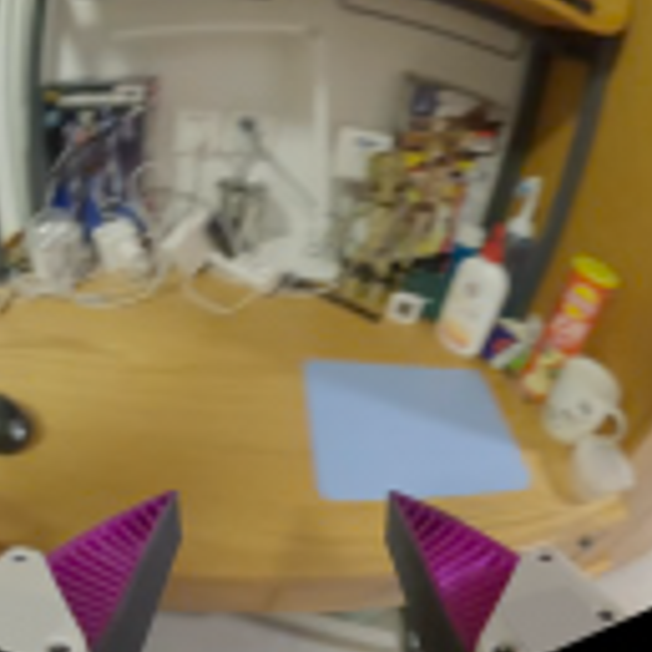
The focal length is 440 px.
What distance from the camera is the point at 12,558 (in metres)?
0.080

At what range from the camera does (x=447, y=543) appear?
0.120 meters

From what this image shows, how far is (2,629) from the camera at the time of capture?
53mm

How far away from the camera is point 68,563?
0.298 ft

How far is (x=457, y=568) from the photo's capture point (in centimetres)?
10.5

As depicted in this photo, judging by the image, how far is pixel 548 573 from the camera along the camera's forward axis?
8.8 cm

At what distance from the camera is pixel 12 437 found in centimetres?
32.2
